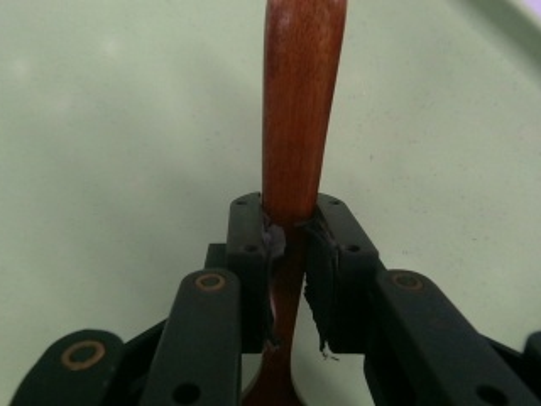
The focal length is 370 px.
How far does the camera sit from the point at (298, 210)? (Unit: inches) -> 3.5 inches
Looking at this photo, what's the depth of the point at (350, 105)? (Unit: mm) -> 140 millimetres
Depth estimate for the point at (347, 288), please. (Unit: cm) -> 7.6 centimetres
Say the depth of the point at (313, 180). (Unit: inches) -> 3.4 inches
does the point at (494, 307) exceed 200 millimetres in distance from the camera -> no
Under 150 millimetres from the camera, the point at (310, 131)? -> yes
